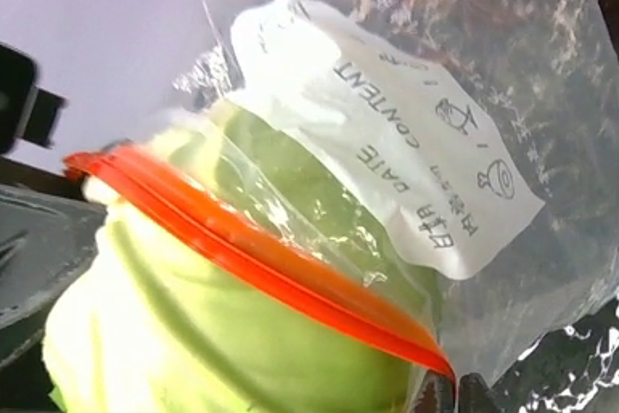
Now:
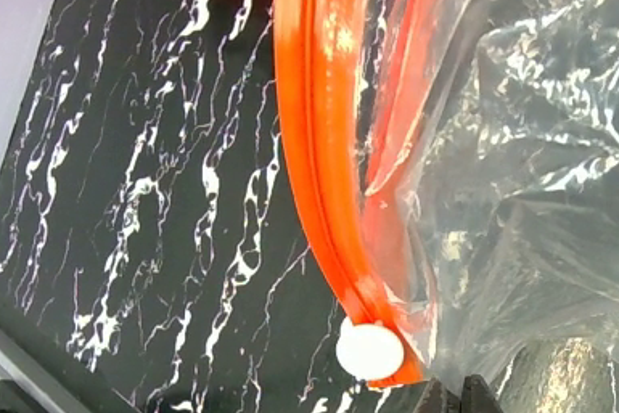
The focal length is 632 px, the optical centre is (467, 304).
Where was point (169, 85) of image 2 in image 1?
hidden
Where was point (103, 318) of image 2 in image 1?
hidden
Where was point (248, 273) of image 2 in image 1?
hidden
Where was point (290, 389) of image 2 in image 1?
hidden
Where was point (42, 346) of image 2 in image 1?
hidden
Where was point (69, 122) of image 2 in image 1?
hidden
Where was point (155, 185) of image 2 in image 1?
hidden
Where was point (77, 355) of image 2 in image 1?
hidden
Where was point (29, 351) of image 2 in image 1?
hidden
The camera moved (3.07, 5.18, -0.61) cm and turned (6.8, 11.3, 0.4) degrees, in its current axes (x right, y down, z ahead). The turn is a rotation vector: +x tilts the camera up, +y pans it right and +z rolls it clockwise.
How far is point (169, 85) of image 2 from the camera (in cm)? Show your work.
In image 1: hidden, so can't triangulate
Depth ≈ 48.1 cm
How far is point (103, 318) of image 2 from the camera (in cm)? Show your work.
In image 1: hidden, so can't triangulate
Depth ≈ 48.9 cm
